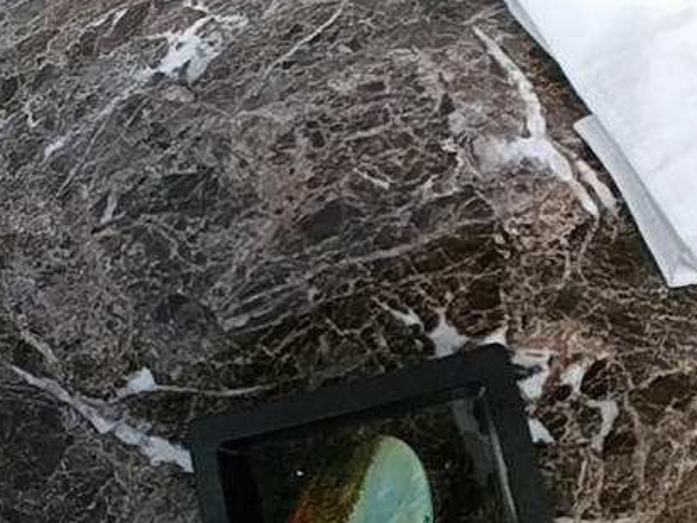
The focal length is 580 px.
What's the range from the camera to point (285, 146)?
Approx. 0.162 metres
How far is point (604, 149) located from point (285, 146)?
Approx. 0.087 metres
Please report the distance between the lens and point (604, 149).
Approx. 0.141 metres
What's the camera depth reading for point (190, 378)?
Approx. 0.141 metres
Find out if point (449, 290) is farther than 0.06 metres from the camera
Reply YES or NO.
YES
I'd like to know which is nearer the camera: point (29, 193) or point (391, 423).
Point (391, 423)
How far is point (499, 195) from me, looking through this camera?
Approx. 0.145 metres
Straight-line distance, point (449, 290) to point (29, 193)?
Approx. 0.140 metres
